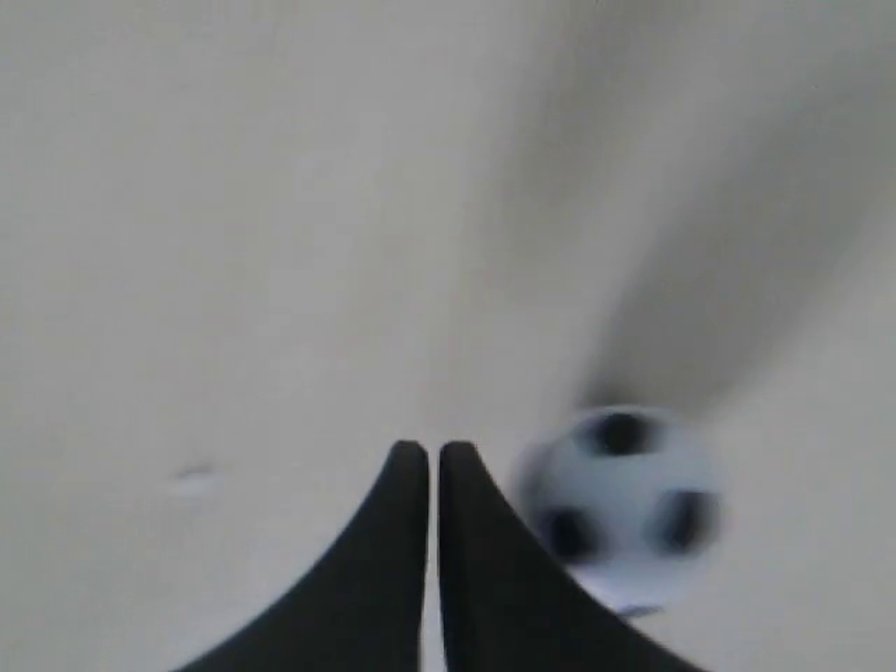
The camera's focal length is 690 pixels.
**Question:** Where's the soccer ball at pixel column 618, row 496 relative to the claw, left or right?
**Answer:** right

**Question:** Work out how far the soccer ball at pixel column 618, row 496 is from the camera's viewpoint. (Unit: centimeters) Leave out the unit.
**Answer:** 10.3

